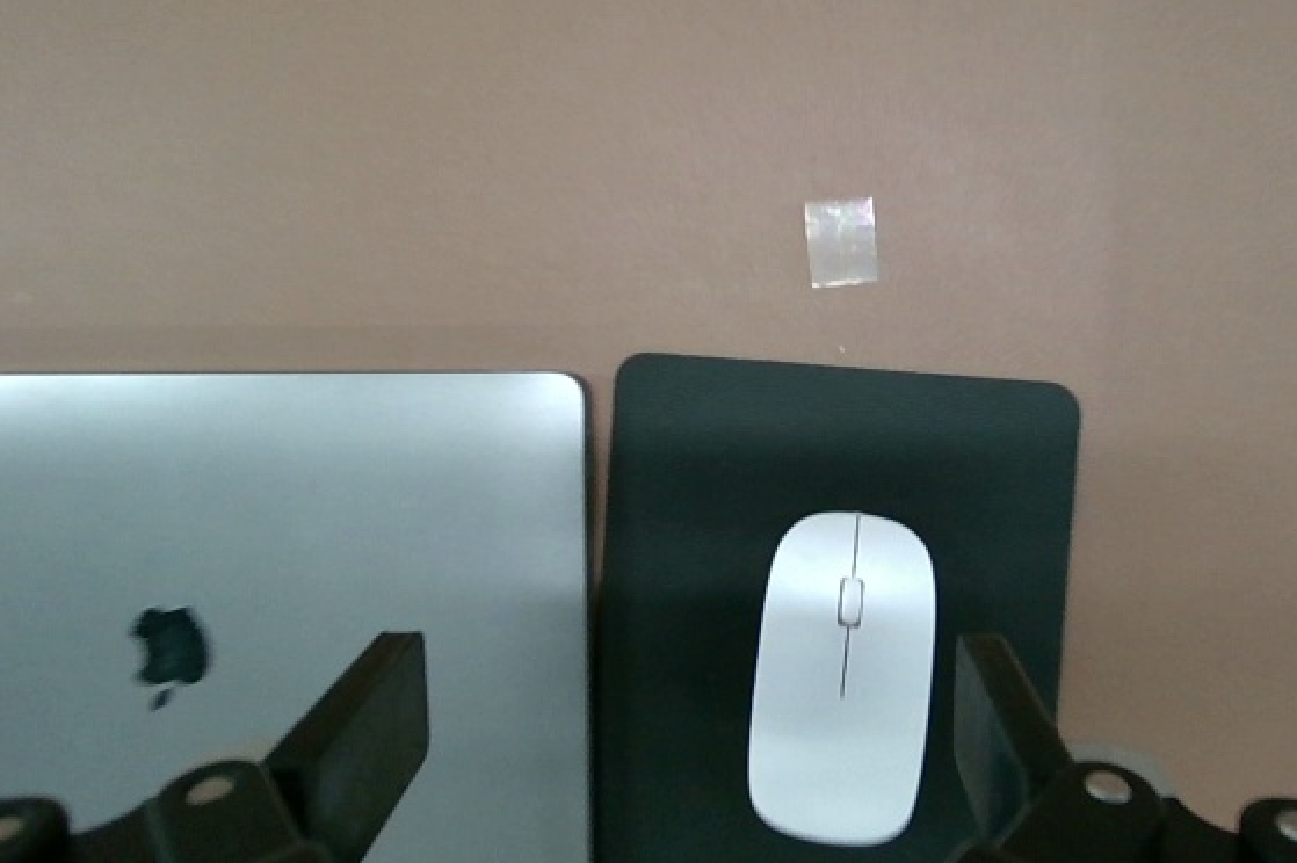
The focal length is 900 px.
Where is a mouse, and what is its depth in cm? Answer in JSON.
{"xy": [843, 676], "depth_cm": 30.8}
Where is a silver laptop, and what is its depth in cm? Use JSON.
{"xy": [214, 537], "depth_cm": 32.2}
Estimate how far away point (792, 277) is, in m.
0.316
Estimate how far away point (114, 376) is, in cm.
32.7
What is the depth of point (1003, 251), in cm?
31.1
